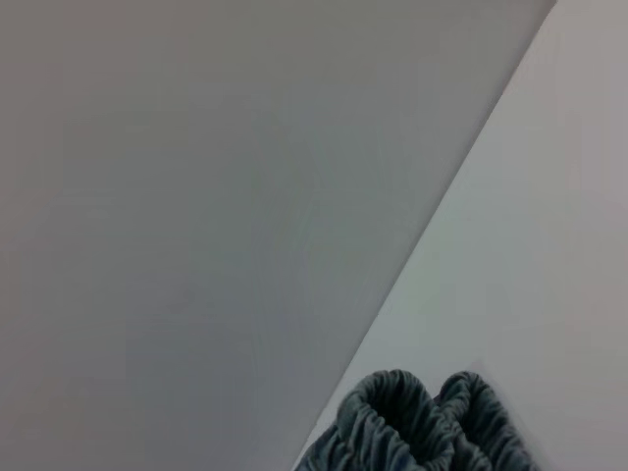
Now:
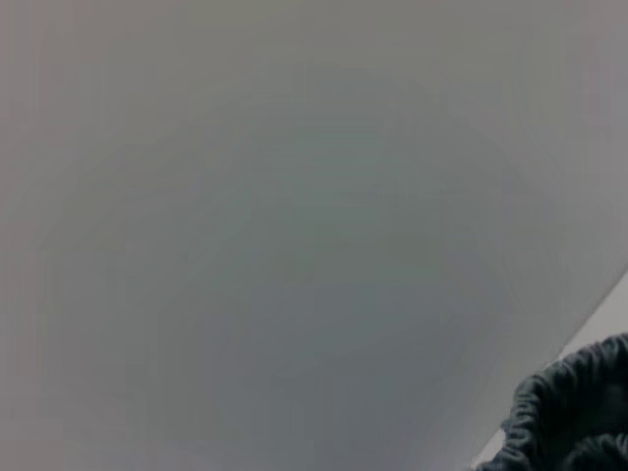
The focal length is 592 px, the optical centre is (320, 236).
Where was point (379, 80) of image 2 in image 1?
[89, 209]
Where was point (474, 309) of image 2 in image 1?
[210, 425]
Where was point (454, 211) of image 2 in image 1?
[179, 329]
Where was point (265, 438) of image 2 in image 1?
out of view
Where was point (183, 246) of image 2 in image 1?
out of view
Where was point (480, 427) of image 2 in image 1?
out of view
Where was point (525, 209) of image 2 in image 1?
[246, 324]
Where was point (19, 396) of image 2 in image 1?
out of view
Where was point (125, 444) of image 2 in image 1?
out of view
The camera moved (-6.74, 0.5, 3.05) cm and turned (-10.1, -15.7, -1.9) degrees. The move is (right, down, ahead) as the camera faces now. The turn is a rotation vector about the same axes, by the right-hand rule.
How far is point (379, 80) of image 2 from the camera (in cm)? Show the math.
In image 1: (89, 209)
Lens distortion: small
With the camera's turn undone = (89, 209) rotated by (10.1, 15.7, 1.9) degrees = (262, 102)
Shift in x = 262 - 379 = -117 px
Pixels from centre = 262 - 320 = -58 px
Depth = (focal length * move right - pixels from centre * move ahead) / shift = (592 * (-6.74) - (-58) * 3.05) / (-117) = (-3990.08 - (-176.9)) / (-117) = -3813.18 / (-117) = 32.6 cm
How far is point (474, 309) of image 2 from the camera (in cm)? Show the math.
In image 1: (210, 425)
Lens distortion: small
With the camera's turn undone = (210, 425) rotated by (10.1, 15.7, 1.9) degrees = (371, 312)
Shift in x = 371 - 474 = -103 px
Pixels from centre = 371 - 320 = 51 px
Depth = (focal length * move right - pixels from centre * move ahead) / shift = (592 * (-6.74) - 51 * 3.05) / (-103) = (-3990.08 - 155.55) / (-103) = -4145.63 / (-103) = 40.2 cm
